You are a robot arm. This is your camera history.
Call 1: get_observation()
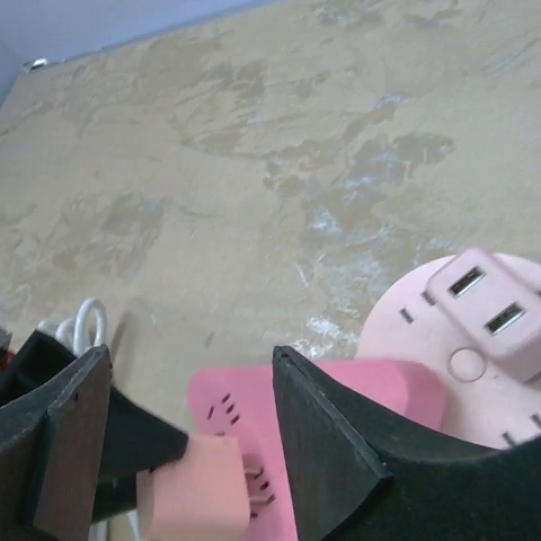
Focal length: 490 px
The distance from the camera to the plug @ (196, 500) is 20.1 cm.
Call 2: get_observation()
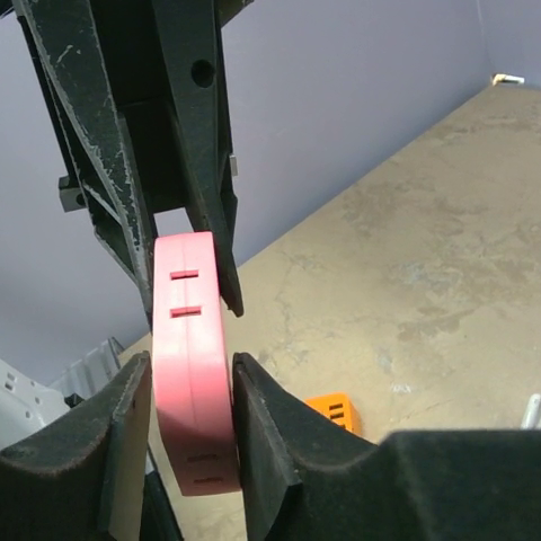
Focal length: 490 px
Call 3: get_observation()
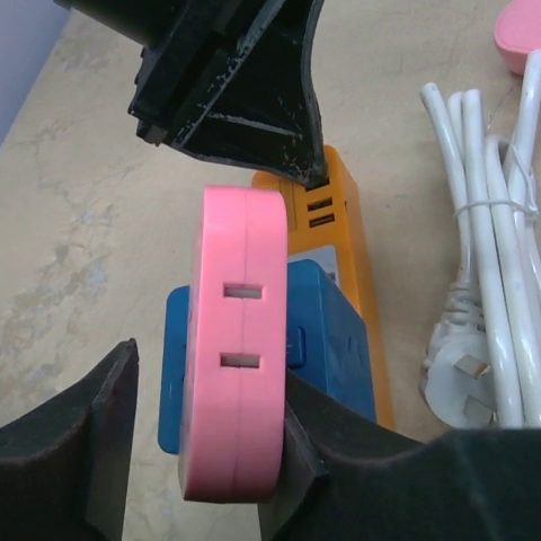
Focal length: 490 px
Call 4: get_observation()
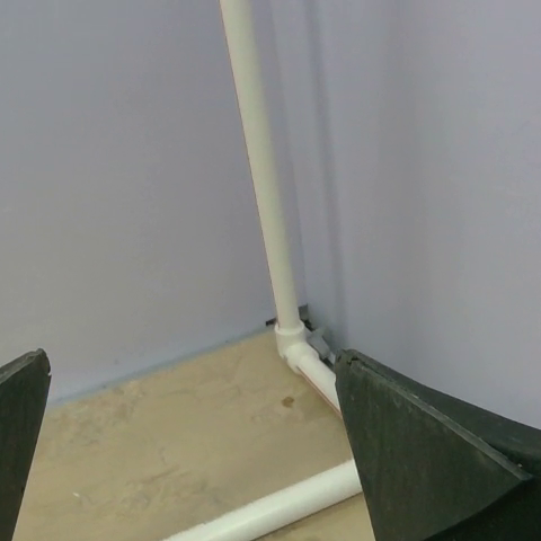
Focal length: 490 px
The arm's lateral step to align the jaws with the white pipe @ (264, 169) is 6.3 cm right.
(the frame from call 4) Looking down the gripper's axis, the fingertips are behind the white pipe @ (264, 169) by 29.8 cm.
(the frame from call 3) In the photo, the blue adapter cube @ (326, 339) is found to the right of the gripper.
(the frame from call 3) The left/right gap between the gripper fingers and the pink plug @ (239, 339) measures 1.0 cm right.
